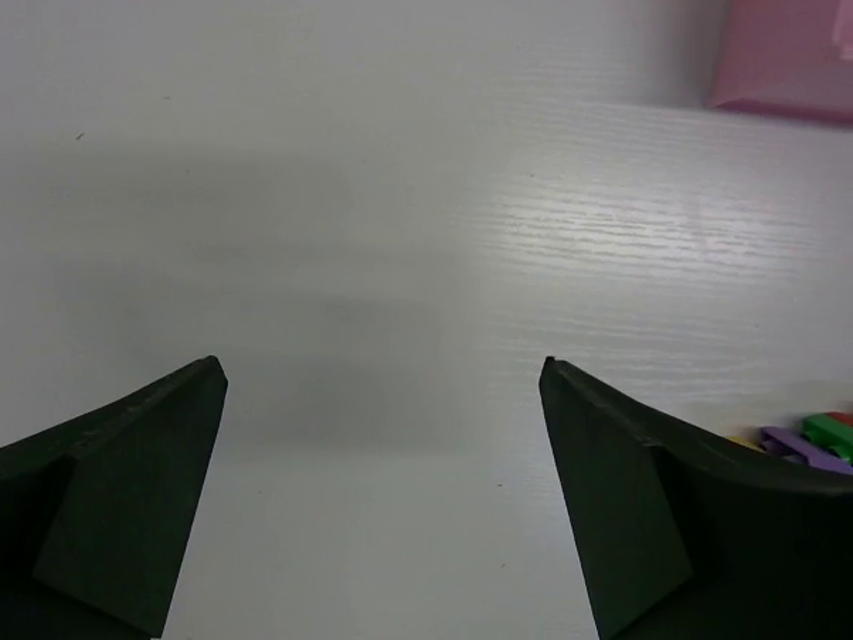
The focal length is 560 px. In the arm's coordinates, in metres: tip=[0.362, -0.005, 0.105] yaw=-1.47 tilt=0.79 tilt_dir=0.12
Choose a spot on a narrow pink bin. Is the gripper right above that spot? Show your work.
Narrow pink bin: at (785, 65)
Spot straight below the gripper: (393, 325)
Gap right in the picture ≈ 0.133 m
Gap up in the picture ≈ 0.093 m
Picture right, in the arm's axes = (cos(yaw), sin(yaw)) = (cos(-1.47), sin(-1.47)) = (0.101, -0.995)
Picture up, in the arm's axes = (-sin(yaw), cos(yaw)) = (0.995, 0.101)
Move = gap right × picture right + gap up × picture up = 0.133 × (0.101, -0.995) + 0.093 × (0.995, 0.101) = (0.106, -0.123) m
Target = tip + move = (0.362, -0.005) + (0.106, -0.123) = (0.468, -0.128) m
Distance to move = √(0.106² + (-0.123)²) = 0.162 m
Lined up (within 0.02 m)? 0.162 ≥ 0.02, so no
